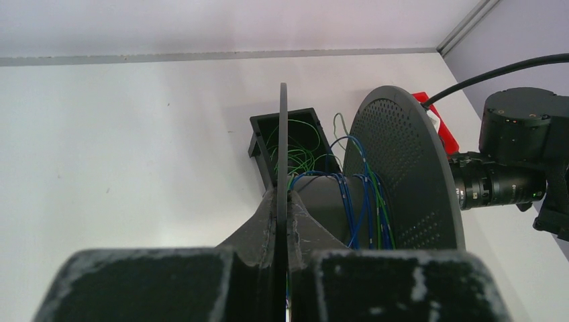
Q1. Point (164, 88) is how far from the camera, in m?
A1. about 0.550 m

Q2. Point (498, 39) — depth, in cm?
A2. about 74.3 cm

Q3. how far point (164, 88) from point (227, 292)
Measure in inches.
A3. about 23.1 in

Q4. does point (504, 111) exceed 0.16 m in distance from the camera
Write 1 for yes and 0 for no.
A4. 1

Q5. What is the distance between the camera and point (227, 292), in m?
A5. about 0.032 m

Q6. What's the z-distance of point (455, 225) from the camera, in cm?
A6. about 10.8 cm

